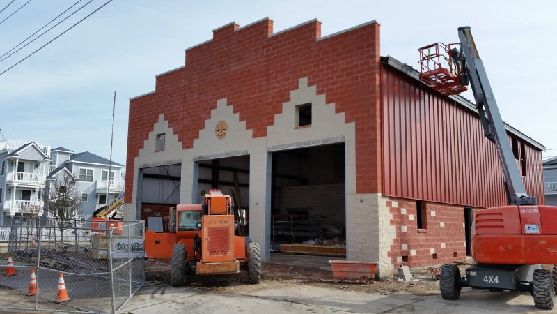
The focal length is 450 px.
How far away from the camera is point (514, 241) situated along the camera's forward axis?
977 cm

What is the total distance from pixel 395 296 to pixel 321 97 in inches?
312

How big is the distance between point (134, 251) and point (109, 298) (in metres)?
3.87

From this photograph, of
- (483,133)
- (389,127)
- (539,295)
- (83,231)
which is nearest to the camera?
(539,295)

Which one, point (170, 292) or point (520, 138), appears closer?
point (170, 292)

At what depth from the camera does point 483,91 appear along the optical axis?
1358cm

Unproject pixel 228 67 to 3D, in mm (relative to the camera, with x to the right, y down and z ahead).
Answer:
(-2290, -4059, 20297)

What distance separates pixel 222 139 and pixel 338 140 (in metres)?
6.17

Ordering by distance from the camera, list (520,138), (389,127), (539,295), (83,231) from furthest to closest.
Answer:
(520,138) → (83,231) → (389,127) → (539,295)

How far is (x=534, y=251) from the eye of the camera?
9.61 m

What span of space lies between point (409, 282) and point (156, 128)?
1501cm

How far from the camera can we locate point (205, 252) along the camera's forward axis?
11703 mm

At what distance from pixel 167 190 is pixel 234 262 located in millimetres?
16310

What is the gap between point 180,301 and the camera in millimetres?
10531

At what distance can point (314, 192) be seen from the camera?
1152 inches

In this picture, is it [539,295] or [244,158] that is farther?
[244,158]

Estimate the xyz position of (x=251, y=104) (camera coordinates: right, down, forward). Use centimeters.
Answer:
(-114, -224, 1908)

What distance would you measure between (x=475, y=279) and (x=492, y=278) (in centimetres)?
39

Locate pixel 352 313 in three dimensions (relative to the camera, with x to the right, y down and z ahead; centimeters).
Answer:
(156, 328, 940)

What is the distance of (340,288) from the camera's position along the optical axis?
1263 centimetres

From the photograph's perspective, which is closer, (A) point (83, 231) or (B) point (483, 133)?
(A) point (83, 231)

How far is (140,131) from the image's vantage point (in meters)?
24.3

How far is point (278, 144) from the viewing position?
17.9 metres
